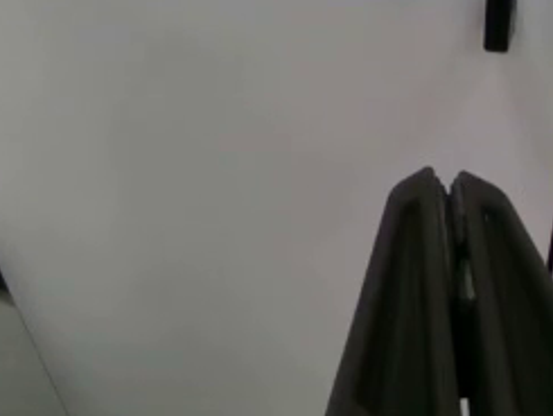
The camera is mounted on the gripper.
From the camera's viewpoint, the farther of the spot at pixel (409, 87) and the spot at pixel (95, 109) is the spot at pixel (95, 109).
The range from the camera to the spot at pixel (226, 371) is 0.562 m.
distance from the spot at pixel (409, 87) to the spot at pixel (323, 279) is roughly 0.151 m
